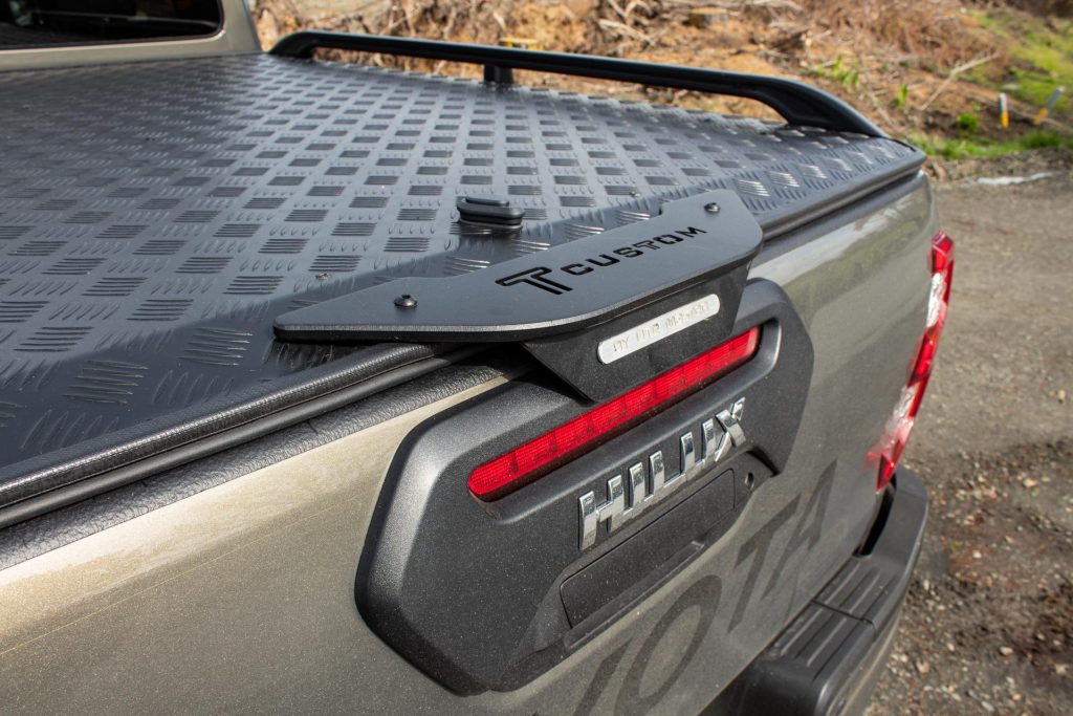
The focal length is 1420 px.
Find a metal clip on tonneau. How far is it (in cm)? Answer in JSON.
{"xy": [567, 297], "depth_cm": 94.8}
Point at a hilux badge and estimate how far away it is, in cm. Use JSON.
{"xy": [657, 478], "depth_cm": 103.0}
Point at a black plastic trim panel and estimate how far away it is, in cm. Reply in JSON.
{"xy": [539, 523], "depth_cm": 94.8}
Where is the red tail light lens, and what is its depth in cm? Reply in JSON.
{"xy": [609, 418], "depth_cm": 100.6}
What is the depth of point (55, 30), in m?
1.91
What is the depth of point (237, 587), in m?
0.83
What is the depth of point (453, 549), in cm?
90.6
